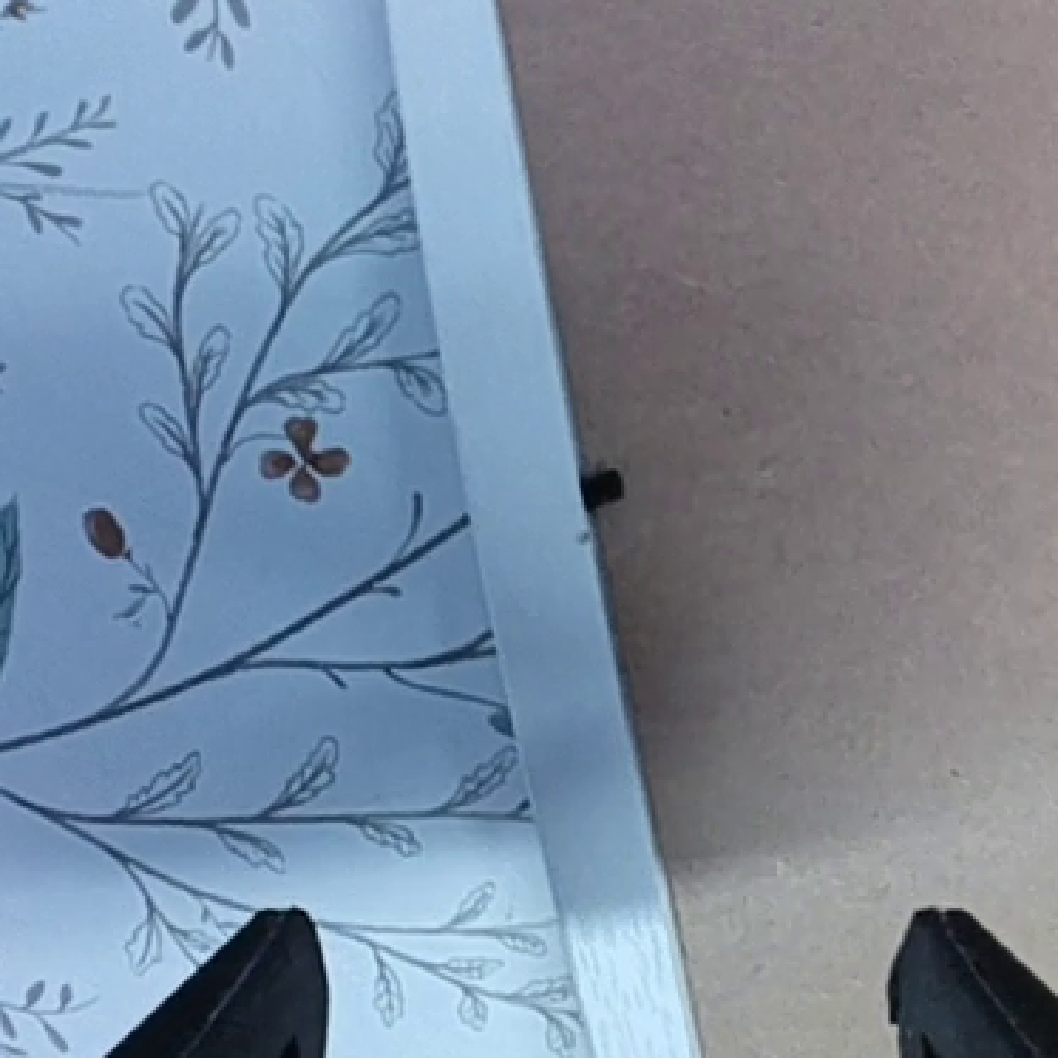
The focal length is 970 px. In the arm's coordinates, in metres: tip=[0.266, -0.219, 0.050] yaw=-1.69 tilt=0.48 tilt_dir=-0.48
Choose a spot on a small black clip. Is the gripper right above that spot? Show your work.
Small black clip: at (602, 486)
Spot straight below the gripper: (563, 831)
Error right in the image ≈ 0.006 m
Error up in the image ≈ 0.051 m
Image right, in the arm's axes = (cos(yaw), sin(yaw)) = (cos(-1.69), sin(-1.69)) = (-0.119, -0.993)
Image up, in the arm's axes = (-sin(yaw), cos(yaw)) = (0.993, -0.119)
Move = error right × image right + error up × image up = 0.006 × (-0.119, -0.993) + 0.051 × (0.993, -0.119) = (0.050, -0.012) m
Goal = tip + move = (0.266, -0.219) + (0.050, -0.012) = (0.316, -0.231) m
Distance to move = √(0.050² + (-0.012)²) = 0.051 m
Lined up (within 0.02 m)? 0.051 ≥ 0.02, so no
